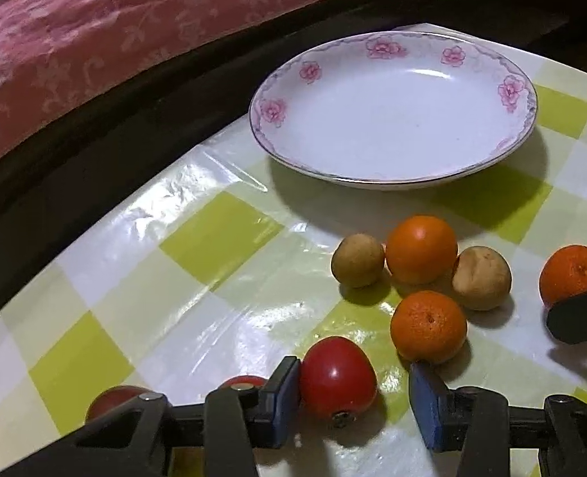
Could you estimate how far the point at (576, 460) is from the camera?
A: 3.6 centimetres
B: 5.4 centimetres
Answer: B
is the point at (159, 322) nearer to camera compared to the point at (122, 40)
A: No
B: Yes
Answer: B
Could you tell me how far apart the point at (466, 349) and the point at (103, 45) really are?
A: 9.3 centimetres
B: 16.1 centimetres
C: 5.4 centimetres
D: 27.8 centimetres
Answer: D
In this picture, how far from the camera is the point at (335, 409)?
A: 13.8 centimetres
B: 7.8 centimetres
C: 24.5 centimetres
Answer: A
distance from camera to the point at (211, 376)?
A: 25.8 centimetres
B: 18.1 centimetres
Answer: B
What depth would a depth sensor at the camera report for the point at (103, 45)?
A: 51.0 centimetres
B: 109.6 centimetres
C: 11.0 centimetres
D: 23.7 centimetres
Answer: D
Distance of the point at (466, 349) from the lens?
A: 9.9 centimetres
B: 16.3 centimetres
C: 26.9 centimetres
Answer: B
